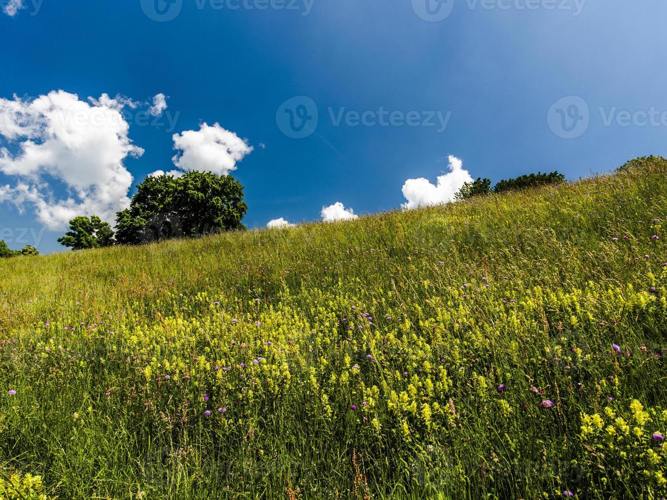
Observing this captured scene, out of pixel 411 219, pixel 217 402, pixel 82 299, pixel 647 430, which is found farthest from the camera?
pixel 411 219

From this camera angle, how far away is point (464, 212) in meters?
7.34

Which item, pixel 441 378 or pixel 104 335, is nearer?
pixel 441 378

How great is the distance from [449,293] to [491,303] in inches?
22.6

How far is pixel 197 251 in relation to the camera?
351 inches

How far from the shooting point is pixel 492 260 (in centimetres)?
406

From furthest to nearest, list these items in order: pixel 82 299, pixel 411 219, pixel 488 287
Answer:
1. pixel 411 219
2. pixel 82 299
3. pixel 488 287

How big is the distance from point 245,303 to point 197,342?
1.41 metres

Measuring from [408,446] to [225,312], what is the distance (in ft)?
10.1

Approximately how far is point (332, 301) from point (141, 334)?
2.22 meters

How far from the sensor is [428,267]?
14.1 feet

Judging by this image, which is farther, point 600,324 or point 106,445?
point 600,324

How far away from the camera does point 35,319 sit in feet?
14.3

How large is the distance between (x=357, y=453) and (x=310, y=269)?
3.76 metres

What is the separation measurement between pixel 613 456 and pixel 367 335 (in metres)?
1.70

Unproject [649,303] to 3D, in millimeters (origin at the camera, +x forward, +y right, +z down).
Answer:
(2376, 2625, 449)

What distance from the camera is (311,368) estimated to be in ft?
7.19

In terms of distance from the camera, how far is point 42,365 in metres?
2.85

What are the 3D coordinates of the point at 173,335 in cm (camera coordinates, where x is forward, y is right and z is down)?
(300, -170, 91)

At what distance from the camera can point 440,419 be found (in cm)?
183

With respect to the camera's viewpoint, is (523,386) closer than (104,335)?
Yes

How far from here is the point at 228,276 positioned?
18.8 feet

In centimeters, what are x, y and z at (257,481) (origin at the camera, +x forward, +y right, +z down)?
(165, -44, 135)
